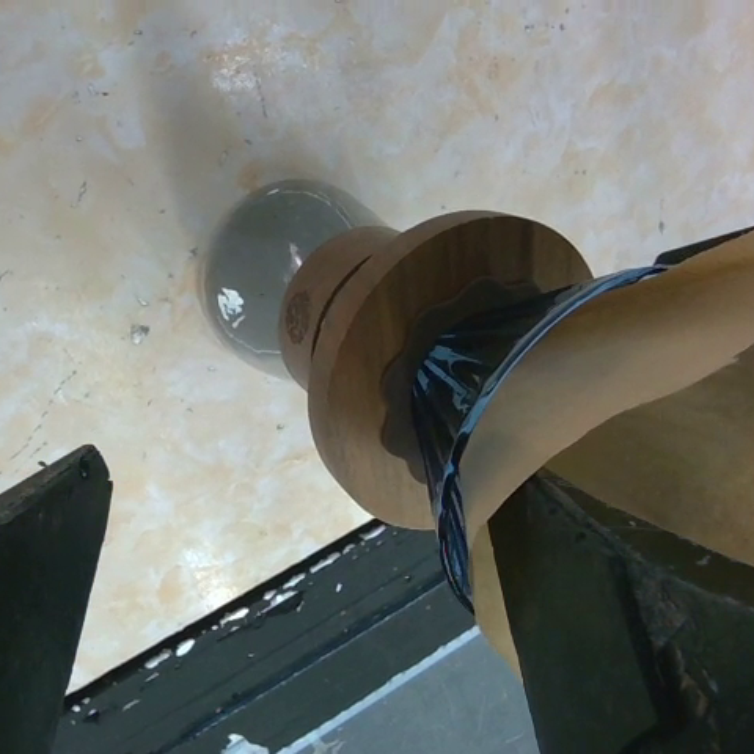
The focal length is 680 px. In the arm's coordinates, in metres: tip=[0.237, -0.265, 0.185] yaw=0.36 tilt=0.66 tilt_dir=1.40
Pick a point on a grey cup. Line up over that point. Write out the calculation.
Grey cup: pixel (259, 270)
Spot straight below the gripper: (153, 307)
Error right in the picture ≈ 0.050 m
Error up in the picture ≈ 0.014 m
Picture right, in the arm's axes = (cos(yaw), sin(yaw)) = (cos(0.36), sin(0.36)) = (0.936, 0.352)
Picture up, in the arm's axes = (-sin(yaw), cos(yaw)) = (-0.352, 0.936)
Move = error right × picture right + error up × picture up = 0.050 × (0.936, 0.352) + 0.014 × (-0.352, 0.936) = (0.042, 0.031) m
Goal = tip + move = (0.237, -0.265) + (0.042, 0.031) = (0.279, -0.234) m
Distance to move = √(0.042² + 0.031²) = 0.052 m
Lined up before the move (within 0.02 m)? 0.052 ≥ 0.02, so no
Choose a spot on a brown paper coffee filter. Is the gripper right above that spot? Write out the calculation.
Brown paper coffee filter: pixel (718, 393)
Spot straight below the gripper: (153, 307)
Error right in the picture ≈ 0.096 m
Error up in the picture ≈ 0.013 m (as if seen from straight overhead; perspective puts the point's pixel below the landing spot)
Picture right, in the arm's axes = (cos(yaw), sin(yaw)) = (cos(0.36), sin(0.36)) = (0.936, 0.352)
Picture up, in the arm's axes = (-sin(yaw), cos(yaw)) = (-0.352, 0.936)
Move = error right × picture right + error up × picture up = 0.096 × (0.936, 0.352) + 0.013 × (-0.352, 0.936) = (0.085, 0.046) m
Goal = tip + move = (0.237, -0.265) + (0.085, 0.046) = (0.322, -0.219) m
Distance to move = √(0.085² + 0.046²) = 0.097 m
Lined up (within 0.02 m)? 0.097 ≥ 0.02, so no
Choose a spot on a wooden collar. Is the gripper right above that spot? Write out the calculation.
Wooden collar: pixel (385, 358)
Spot straight below the gripper: (153, 307)
Error right in the picture ≈ 0.038 m
Error up in the picture ≈ 0.012 m (as if seen from straight overhead; perspective puts the point's pixel below the landing spot)
Picture right, in the arm's axes = (cos(yaw), sin(yaw)) = (cos(0.36), sin(0.36)) = (0.936, 0.352)
Picture up, in the arm's axes = (-sin(yaw), cos(yaw)) = (-0.352, 0.936)
Move = error right × picture right + error up × picture up = 0.038 × (0.936, 0.352) + 0.012 × (-0.352, 0.936) = (0.031, 0.025) m
Goal = tip + move = (0.237, -0.265) + (0.031, 0.025) = (0.268, -0.240) m
Distance to move = √(0.031² + 0.025²) = 0.040 m
Lined up (within 0.02 m)? 0.040 ≥ 0.02, so no
